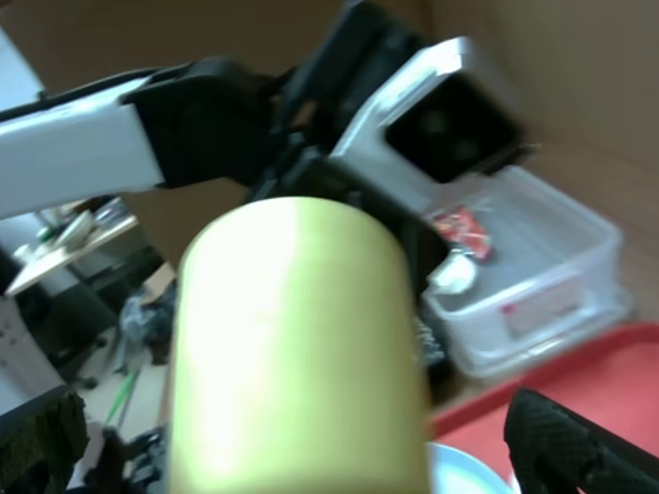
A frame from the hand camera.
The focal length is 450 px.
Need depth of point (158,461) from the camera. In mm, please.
About 556 mm.

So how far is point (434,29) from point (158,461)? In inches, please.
About 39.5 in.

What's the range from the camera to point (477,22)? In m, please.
About 0.867 m.

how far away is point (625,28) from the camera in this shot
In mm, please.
About 551 mm.

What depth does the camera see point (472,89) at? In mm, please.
About 159 mm.

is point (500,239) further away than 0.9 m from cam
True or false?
False.

